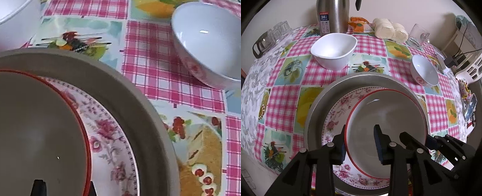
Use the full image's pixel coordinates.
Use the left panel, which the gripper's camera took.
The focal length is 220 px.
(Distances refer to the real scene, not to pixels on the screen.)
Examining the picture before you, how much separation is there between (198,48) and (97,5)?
15.8 centimetres

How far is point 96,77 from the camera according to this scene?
0.575 ft

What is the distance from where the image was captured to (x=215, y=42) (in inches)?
9.88

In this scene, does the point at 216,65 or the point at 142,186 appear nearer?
the point at 142,186

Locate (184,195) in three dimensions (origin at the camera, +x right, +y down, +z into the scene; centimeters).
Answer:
(6.3, 8.4, 18.0)

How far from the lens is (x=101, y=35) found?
276 millimetres

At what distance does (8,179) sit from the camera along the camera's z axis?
0.133 metres

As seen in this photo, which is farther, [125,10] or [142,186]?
[125,10]

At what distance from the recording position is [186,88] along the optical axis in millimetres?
239

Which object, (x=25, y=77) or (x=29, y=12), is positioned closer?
(x=25, y=77)

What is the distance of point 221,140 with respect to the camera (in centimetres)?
21.0

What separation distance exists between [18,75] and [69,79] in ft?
0.195

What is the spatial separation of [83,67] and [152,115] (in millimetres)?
68

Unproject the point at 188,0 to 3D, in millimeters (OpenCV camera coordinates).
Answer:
(121, -159, 328)

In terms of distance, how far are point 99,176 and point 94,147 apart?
0.022 meters

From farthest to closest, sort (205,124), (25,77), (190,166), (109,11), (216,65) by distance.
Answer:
1. (109,11)
2. (216,65)
3. (205,124)
4. (190,166)
5. (25,77)

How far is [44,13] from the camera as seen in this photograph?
301 mm

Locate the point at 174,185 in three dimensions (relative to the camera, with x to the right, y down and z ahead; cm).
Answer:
(3.8, 5.5, 13.4)

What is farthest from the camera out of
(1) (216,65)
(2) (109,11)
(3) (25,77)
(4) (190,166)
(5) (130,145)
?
(2) (109,11)

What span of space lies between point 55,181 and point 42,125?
0.037m

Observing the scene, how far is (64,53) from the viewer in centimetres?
18.1

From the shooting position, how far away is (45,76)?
0.177m

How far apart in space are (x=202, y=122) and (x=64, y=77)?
0.475 feet
